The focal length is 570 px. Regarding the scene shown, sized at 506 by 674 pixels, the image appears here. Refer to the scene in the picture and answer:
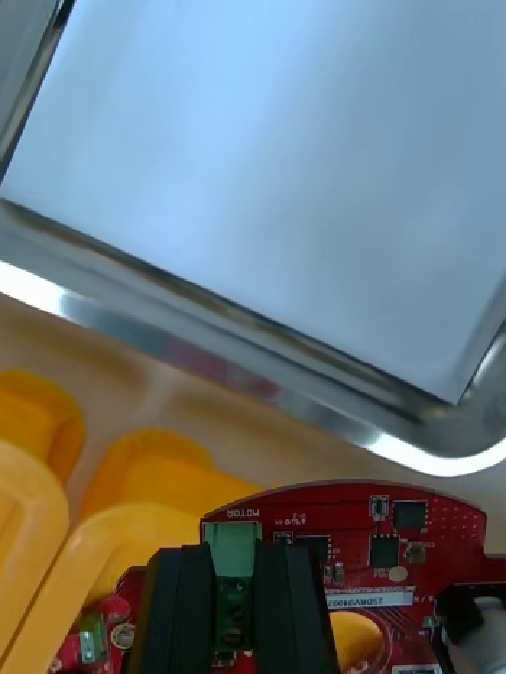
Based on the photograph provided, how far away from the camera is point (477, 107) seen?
0.22 m

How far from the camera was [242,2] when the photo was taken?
19.7 centimetres

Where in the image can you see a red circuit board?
(402,554)

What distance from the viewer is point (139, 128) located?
207 mm

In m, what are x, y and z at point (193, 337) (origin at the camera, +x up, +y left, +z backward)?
(0.000, 0.023, -0.214)

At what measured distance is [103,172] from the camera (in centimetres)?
21.1

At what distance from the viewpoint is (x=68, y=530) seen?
0.19 meters

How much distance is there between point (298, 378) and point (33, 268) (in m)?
0.11

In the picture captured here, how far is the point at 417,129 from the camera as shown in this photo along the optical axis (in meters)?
0.22

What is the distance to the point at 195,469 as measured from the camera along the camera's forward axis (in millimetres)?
241

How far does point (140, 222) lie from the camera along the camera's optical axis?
0.22m

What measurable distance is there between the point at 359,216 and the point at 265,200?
39 millimetres

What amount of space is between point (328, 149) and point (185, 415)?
0.13m

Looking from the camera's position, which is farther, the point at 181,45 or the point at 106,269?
the point at 106,269

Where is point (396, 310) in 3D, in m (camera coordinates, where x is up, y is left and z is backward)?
(0.012, -0.061, -0.242)

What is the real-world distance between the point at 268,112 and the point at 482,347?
137mm

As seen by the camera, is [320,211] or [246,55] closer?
[246,55]

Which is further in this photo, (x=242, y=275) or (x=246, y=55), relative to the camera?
(x=242, y=275)
